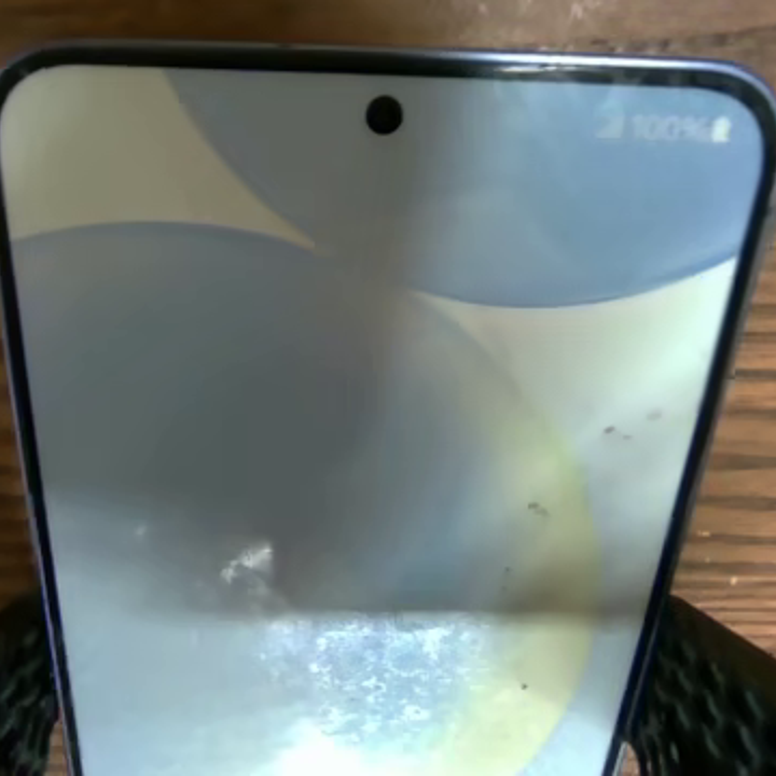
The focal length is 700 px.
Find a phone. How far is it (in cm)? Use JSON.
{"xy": [376, 266], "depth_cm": 6.8}
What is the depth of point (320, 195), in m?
0.065
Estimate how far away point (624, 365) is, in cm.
7.2
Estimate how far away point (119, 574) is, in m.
0.082
